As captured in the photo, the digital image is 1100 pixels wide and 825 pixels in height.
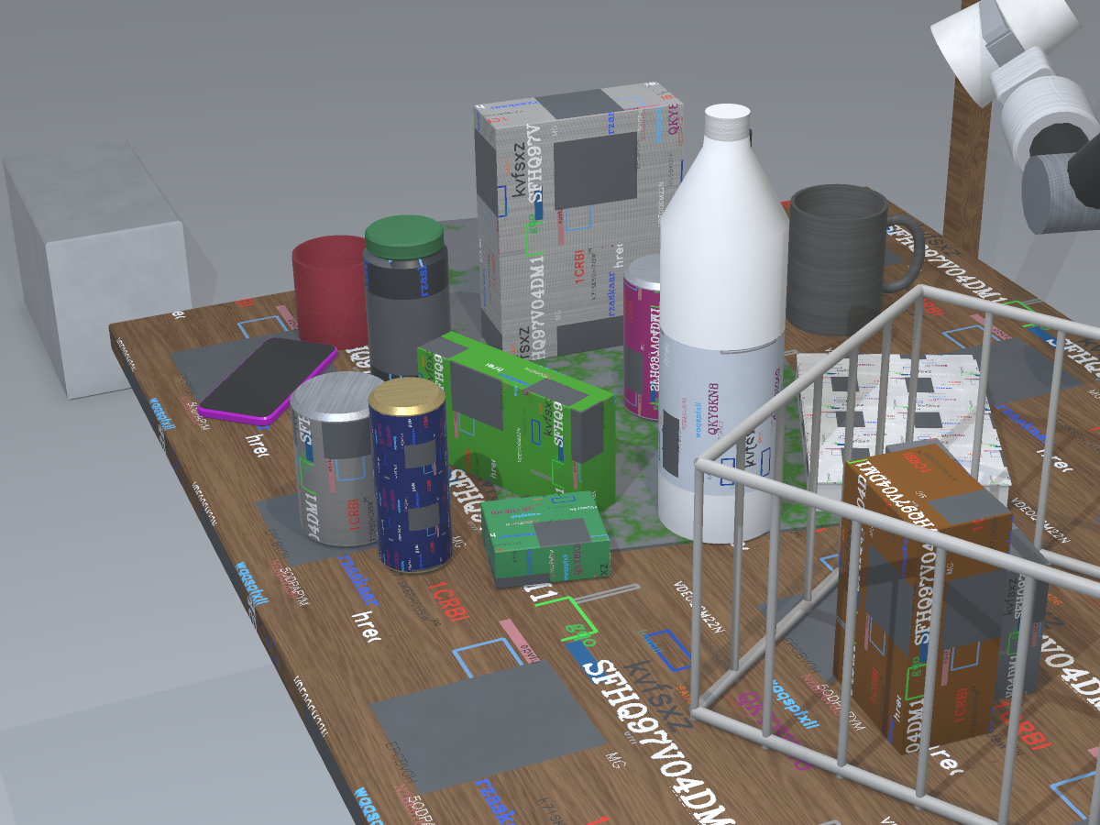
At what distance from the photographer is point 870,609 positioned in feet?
4.040

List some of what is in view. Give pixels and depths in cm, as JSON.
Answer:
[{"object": "cup", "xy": [1024, 22], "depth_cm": 171.6}, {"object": "mug", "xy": [331, 291], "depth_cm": 171.2}]

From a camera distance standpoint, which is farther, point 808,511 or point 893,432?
point 893,432

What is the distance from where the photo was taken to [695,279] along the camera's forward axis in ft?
4.434

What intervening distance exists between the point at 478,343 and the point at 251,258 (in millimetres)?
2454

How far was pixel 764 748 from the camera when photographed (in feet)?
4.054

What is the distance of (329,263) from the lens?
5.829 ft

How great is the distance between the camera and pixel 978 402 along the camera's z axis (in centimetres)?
139.4

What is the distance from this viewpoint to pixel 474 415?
1.509 meters

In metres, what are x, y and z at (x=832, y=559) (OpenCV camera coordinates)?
(0.201, 0.105, 1.426)

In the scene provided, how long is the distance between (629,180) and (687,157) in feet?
8.962

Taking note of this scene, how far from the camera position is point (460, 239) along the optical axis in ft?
6.372

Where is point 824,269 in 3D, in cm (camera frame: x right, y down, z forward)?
(23.5, -12.2, 171.8)

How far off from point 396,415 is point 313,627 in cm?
15.5

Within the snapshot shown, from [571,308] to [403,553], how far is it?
0.366 meters

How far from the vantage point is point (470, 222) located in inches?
77.96

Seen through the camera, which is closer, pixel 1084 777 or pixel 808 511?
pixel 1084 777

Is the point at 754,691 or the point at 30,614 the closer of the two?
the point at 754,691
